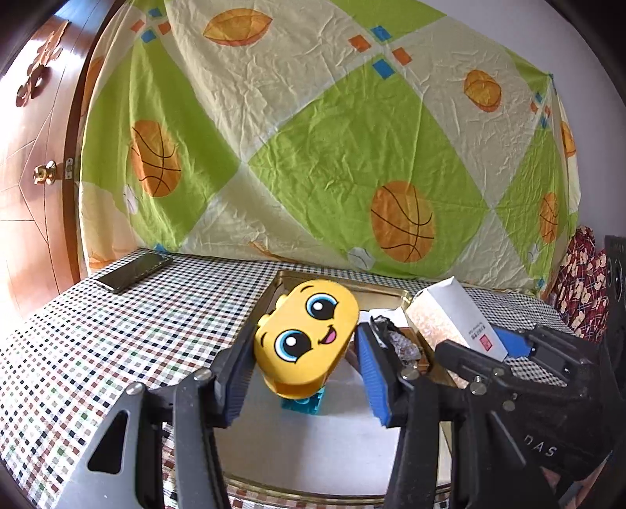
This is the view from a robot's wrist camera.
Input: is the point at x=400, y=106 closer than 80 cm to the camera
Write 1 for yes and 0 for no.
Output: 1
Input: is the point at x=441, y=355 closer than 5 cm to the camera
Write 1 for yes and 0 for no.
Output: 0
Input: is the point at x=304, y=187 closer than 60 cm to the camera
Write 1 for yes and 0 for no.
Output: 1
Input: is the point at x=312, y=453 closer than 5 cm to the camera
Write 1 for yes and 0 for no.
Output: 0
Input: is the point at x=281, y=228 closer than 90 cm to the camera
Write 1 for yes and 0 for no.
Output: 1
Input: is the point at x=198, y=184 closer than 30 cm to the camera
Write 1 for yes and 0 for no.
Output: 0
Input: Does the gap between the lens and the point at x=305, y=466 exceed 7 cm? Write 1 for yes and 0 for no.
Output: 1
